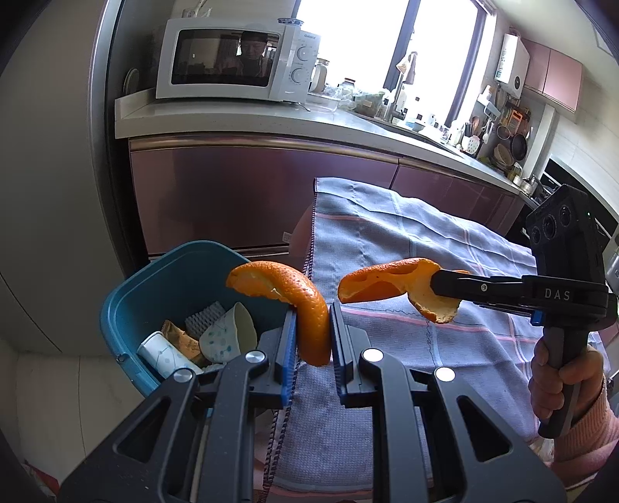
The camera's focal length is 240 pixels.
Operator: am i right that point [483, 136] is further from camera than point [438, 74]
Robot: Yes.
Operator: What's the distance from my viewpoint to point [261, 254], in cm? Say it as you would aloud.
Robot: Sixty-six centimetres.
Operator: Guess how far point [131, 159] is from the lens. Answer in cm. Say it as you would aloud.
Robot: Thirty-six centimetres.
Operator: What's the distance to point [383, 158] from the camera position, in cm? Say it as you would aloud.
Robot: Sixty-two centimetres.
